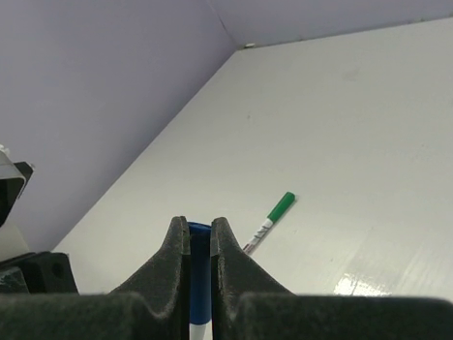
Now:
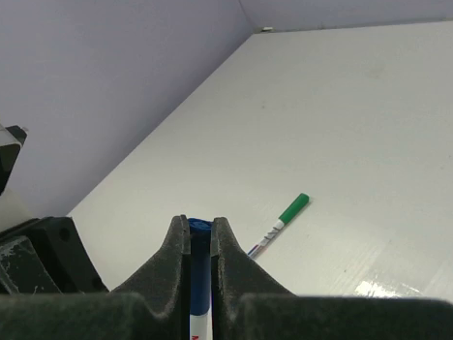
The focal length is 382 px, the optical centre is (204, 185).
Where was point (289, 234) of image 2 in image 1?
[278, 232]
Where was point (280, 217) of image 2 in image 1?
[268, 216]
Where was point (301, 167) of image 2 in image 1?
[285, 169]
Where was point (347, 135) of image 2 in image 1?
[327, 136]
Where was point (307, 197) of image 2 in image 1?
[293, 195]
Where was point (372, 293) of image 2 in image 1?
[356, 281]
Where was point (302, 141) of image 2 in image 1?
[285, 146]
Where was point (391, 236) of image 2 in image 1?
[372, 226]
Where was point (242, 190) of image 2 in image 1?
[231, 196]
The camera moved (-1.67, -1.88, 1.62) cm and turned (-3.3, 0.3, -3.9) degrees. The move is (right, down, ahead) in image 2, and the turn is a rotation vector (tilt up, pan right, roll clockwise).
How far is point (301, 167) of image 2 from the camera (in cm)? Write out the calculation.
Match in image 1: (285, 169)
Lens distortion: small
With the camera's turn undone = (285, 169) rotated by (3.3, -0.3, 3.9) degrees = (285, 152)
Parallax in x = 285 − 301 = -16 px
Pixels from centre = 285 − 204 = 81 px
Depth = (focal length × move right − pixels from centre × move ahead) ÷ parallax = (382 × (-1.67) − 81 × 1.62) ÷ (-16) = (-637.94 − 131.22) ÷ (-16) = -769.16 ÷ (-16) = 48.1 cm
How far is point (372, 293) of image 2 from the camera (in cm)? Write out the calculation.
Match in image 1: (356, 281)
Lens distortion: small
With the camera's turn undone = (356, 281) rotated by (3.3, -0.3, 3.9) degrees = (346, 268)
Parallax in x = 346 − 372 = -26 px
Pixels from centre = 346 − 204 = 142 px
Depth = (focal length × move right − pixels from centre × move ahead) ÷ parallax = (382 × (-1.67) − 142 × 1.62) ÷ (-26) = (-637.94 − 230.04) ÷ (-26) = -867.98 ÷ (-26) = 33.4 cm
